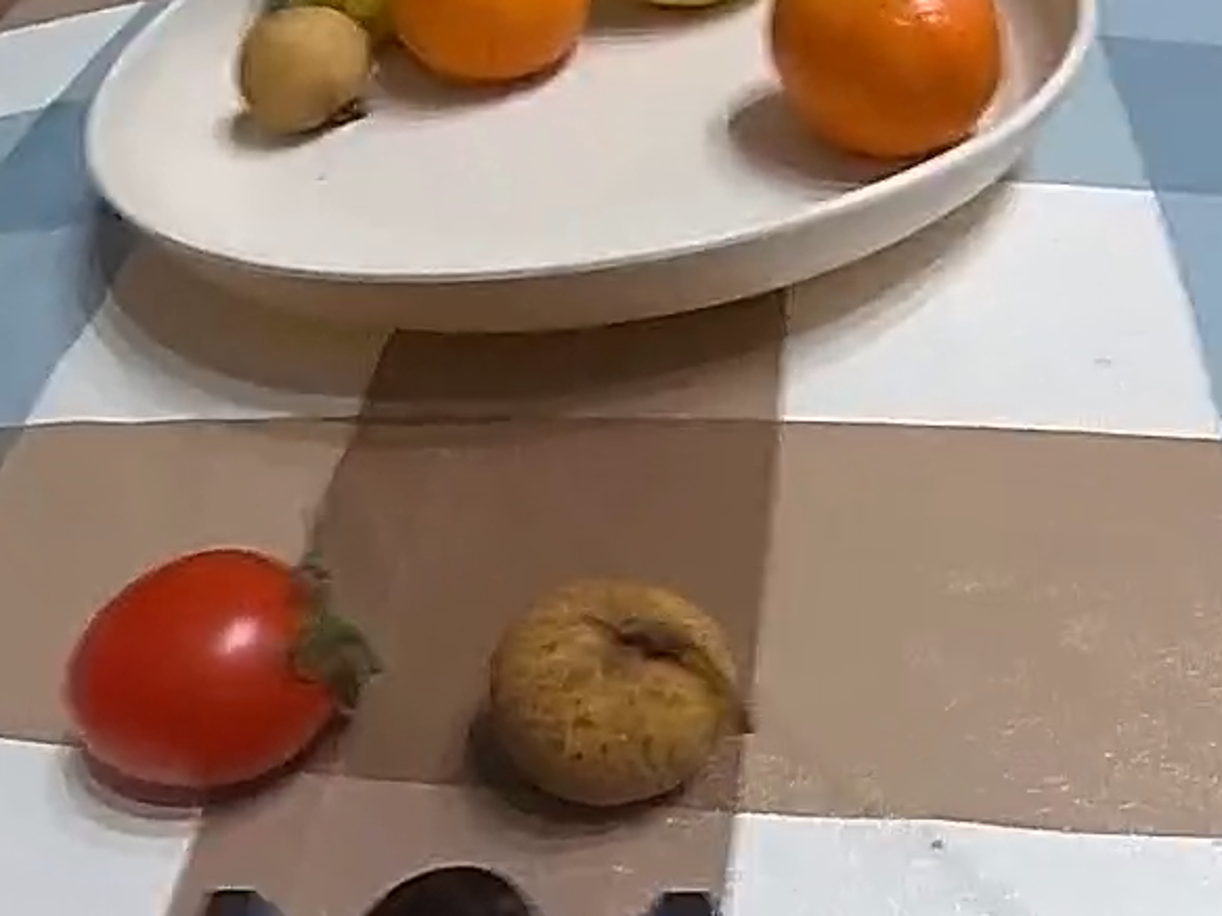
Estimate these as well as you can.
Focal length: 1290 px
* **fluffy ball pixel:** Can't see any fluffy ball.
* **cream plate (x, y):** <497, 214>
